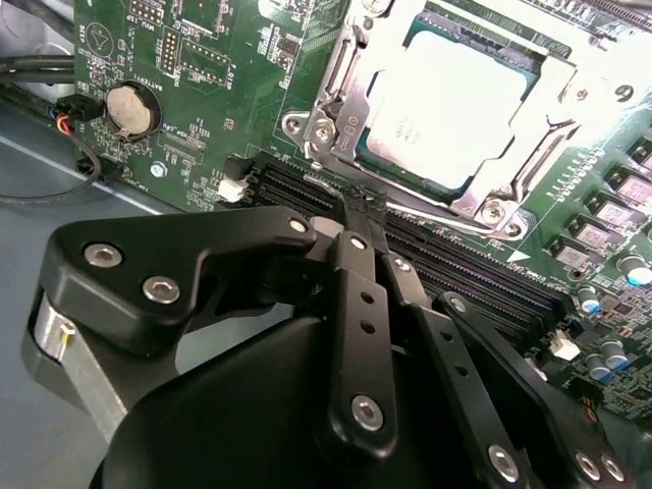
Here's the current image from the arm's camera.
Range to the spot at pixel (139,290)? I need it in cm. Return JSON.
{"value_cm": 7}
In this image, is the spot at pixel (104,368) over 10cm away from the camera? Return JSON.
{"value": false}
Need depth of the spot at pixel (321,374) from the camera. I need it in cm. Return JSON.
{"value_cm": 7}
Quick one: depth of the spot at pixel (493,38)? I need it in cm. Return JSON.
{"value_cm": 12}
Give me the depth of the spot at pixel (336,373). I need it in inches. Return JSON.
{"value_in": 3}
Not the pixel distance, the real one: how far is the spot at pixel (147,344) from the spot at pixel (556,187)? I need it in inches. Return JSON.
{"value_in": 6}
